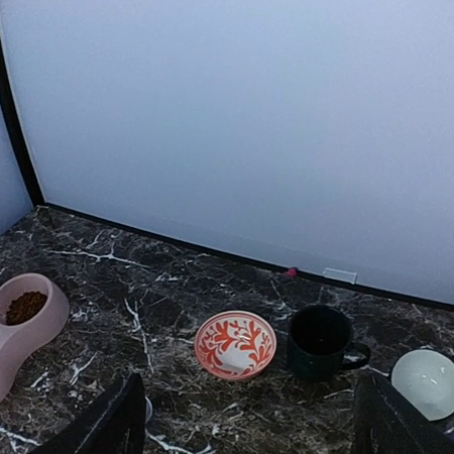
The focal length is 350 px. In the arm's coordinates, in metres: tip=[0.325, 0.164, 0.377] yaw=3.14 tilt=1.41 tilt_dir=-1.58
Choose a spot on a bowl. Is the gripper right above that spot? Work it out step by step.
Bowl: at (234, 340)
Going straight down, the gripper lands: below the image
Offset right in the image ≈ -0.021 m
Offset up in the image ≈ 0.263 m
Image right, in the arm's axes = (cos(yaw), sin(yaw)) = (cos(3.14), sin(3.14)) = (-1.000, 0.002)
Image up, in the arm's axes = (-sin(yaw), cos(yaw)) = (-0.002, -1.000)
Move = offset right · image right + offset up · image up = -0.021 · (-1.000, 0.002) + 0.263 · (-0.002, -1.000) = (0.020, -0.263) m
New position = tip + move = (0.325, 0.164) + (0.020, -0.263) = (0.345, -0.099) m
Length of the move = √(0.020² + (-0.263)²) = 0.264 m
Lined up (within 0.02 m)? 0.264 ≥ 0.02, so no
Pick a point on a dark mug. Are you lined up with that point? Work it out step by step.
Dark mug: at (320, 335)
Going straight down, the gripper lands: below the image
Offset right in the image ≈ 0.107 m
Offset up in the image ≈ 0.253 m
Image right, in the arm's axes = (cos(yaw), sin(yaw)) = (cos(3.14), sin(3.14)) = (-1.000, 0.002)
Image up, in the arm's axes = (-sin(yaw), cos(yaw)) = (-0.002, -1.000)
Move = offset right · image right + offset up · image up = 0.107 · (-1.000, 0.002) + 0.253 · (-0.002, -1.000) = (-0.108, -0.253) m
New position = tip + move = (0.325, 0.164) + (-0.108, -0.253) = (0.217, -0.089) m
Length of the move = √((-0.108)² + (-0.253)²) = 0.275 m
Lined up (within 0.02 m)? 0.275 ≥ 0.02, so no
